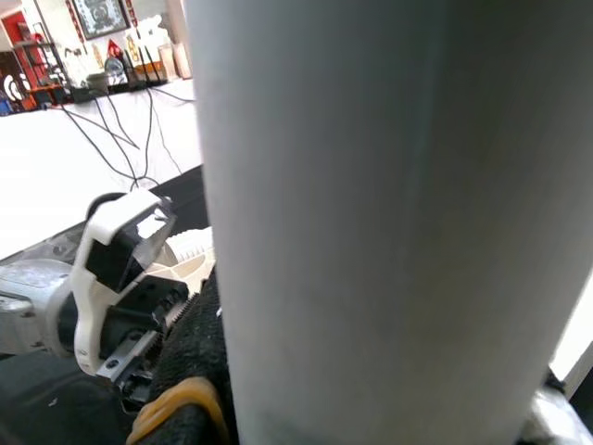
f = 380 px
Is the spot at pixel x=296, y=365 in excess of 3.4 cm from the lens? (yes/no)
yes
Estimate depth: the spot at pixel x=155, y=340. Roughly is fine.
22 cm
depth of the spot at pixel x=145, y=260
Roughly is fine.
22 cm
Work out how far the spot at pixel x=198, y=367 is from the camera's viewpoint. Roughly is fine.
7 cm
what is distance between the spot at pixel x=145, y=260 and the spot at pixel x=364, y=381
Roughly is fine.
19 cm
